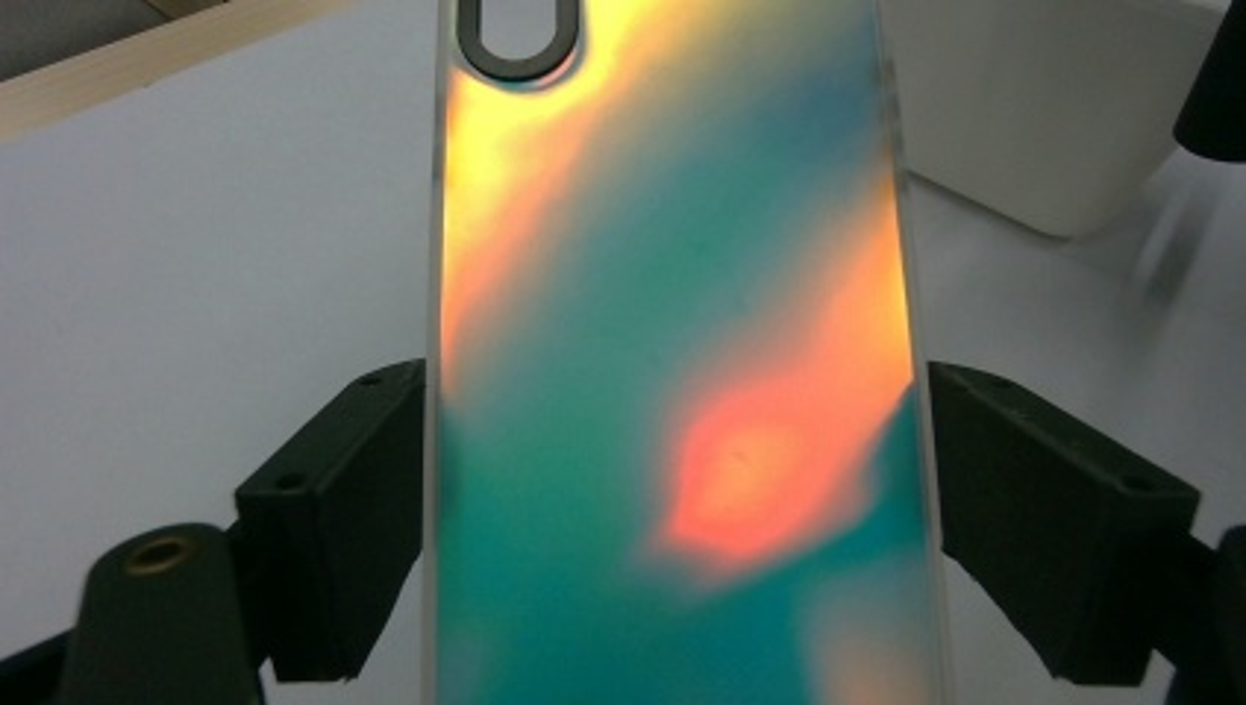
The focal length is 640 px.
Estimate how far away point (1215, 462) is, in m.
0.202
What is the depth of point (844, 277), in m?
0.080
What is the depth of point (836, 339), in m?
0.079
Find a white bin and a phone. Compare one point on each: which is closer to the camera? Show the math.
White bin: pixel (1044, 83), depth ≈ 22.1 cm
Phone: pixel (680, 536), depth ≈ 7.4 cm
Depths: 7.4 < 22.1
Answer: phone
